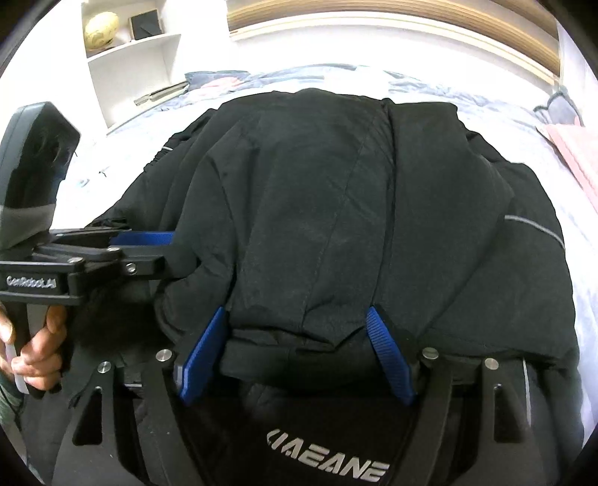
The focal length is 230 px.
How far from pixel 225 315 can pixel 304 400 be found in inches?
2.07

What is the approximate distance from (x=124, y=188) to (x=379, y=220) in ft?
1.195

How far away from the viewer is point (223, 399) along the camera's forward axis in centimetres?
8.3

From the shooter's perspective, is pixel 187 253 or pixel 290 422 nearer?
pixel 290 422

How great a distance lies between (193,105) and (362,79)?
1.953ft

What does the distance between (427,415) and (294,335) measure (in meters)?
0.065

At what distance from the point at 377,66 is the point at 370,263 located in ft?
3.002

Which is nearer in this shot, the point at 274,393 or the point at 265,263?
the point at 274,393

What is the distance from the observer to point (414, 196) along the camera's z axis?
0.345 feet

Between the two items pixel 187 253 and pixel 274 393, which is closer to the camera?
pixel 274 393

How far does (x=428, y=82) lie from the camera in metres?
0.537

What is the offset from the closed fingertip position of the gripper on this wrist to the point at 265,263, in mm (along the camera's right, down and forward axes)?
(-16, -30, -23)

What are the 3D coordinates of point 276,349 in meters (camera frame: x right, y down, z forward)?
(-0.009, 0.043, 0.091)

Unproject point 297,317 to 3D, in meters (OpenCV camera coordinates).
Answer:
(0.000, 0.029, 0.094)

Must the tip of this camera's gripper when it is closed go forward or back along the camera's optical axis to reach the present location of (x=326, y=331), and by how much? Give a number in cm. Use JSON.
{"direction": "back", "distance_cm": 3.7}

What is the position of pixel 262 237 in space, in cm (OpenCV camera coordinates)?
(-1.7, -0.5, 11.1)

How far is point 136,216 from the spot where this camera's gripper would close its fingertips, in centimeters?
17.8

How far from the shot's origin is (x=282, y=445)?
2.73 inches

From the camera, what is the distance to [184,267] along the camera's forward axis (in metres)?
0.113

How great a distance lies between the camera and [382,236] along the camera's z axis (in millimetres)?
102

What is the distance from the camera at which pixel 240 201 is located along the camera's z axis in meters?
0.121

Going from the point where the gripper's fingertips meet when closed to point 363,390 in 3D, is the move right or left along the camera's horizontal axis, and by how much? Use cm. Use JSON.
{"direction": "right", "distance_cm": 2.6}

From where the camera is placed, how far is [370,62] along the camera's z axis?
0.624 m

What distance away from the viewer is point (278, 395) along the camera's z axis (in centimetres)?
8.5

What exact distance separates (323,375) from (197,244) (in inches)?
3.70
